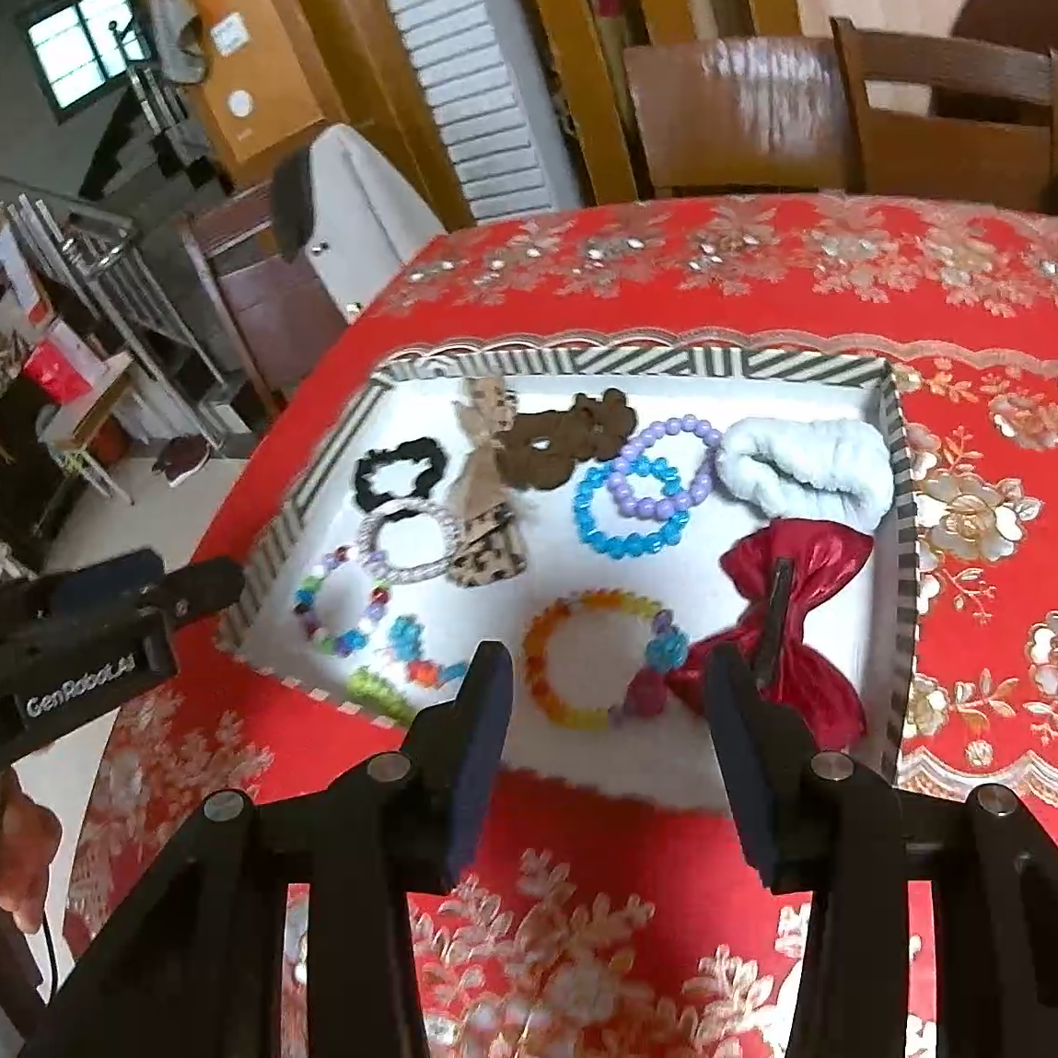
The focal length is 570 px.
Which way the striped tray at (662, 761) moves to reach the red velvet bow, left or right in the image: right.
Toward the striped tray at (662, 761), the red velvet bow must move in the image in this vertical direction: down.
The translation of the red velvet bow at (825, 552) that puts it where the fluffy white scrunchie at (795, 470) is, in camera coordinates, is 0.4 inches left, 1.4 inches up and 0.5 inches forward.
